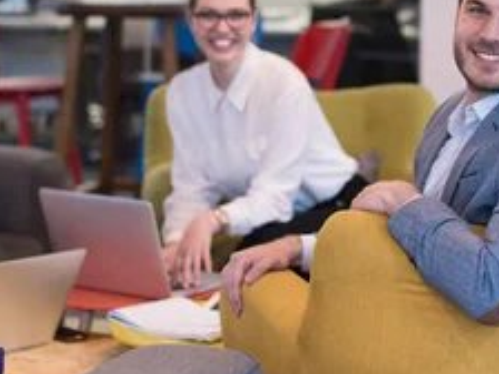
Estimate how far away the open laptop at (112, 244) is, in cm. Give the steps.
Edge pixels: (40, 189), (170, 294)
True size ~ 35.1 cm
Size in pixels = sqrt((170 - 40)**2 + (294 - 189)**2) = 167 px
Focal length ~ 1900 px
Depth = focal length * true size / size in pixels = 1900 * 35.1 / 167 = 399.3 cm
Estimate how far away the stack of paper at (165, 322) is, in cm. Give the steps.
Edge pixels: (108, 315), (221, 321)
True size ~ 22.0 cm
Size in pixels = sqrt((221 - 108)**2 + (321 - 315)**2) = 113 px
Depth = focal length * true size / size in pixels = 1900 * 22.0 / 113 = 369.9 cm
